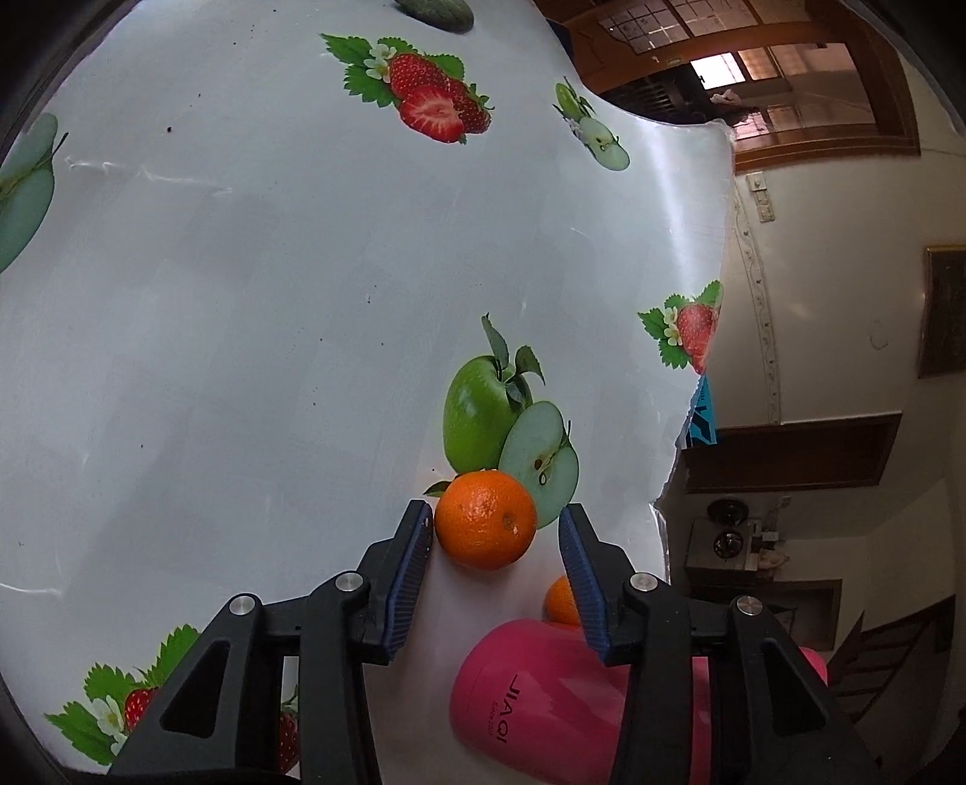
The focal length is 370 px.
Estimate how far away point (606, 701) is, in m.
0.085
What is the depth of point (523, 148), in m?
0.168
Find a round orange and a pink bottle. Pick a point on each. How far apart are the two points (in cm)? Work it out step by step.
Round orange: at (484, 516), depth ≈ 11.3 cm
Pink bottle: at (535, 698), depth ≈ 9.6 cm
Difference across the image ≈ 6.4 cm
Depth difference = 11.3 - 9.6 = 1.7 cm
Distance = √(difference across the image² + depth difference²) = √(6.4² + 1.7²) = 6.6 cm
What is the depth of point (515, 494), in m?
0.121
